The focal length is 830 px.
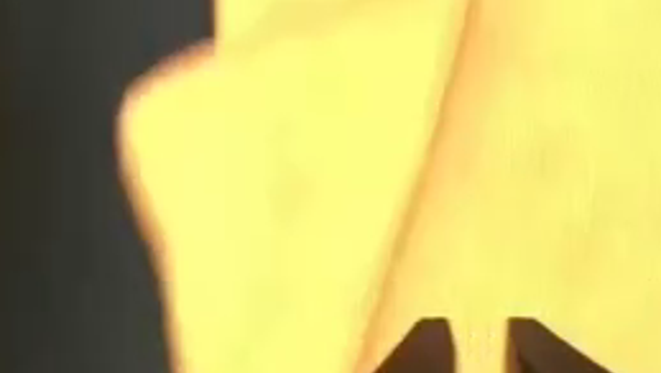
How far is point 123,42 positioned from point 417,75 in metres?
0.10

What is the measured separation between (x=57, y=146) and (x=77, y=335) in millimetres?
66

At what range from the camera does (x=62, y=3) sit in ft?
1.00

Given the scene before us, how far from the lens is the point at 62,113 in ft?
0.95

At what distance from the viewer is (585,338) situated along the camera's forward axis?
23.3 cm

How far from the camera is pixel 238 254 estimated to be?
0.26m

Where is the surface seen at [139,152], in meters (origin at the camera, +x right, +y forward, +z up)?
(-0.062, 0.280, 0.011)

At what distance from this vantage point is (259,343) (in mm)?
250

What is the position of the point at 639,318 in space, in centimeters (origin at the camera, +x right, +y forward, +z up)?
(9.0, 23.3, -3.8)

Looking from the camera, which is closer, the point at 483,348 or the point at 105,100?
the point at 483,348

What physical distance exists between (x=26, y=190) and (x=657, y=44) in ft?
0.69

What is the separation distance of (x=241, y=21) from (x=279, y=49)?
0.02 m

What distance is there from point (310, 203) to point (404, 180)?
3.1 cm

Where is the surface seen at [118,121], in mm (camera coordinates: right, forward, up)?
(-70, 285, 21)

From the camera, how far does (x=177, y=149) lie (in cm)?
27.8

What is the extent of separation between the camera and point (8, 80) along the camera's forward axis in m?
0.30

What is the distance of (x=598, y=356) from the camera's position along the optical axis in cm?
23.1

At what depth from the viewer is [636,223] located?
0.24 meters

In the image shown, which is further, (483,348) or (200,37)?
(200,37)

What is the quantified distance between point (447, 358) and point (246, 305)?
0.557 ft

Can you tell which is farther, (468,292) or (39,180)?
(39,180)
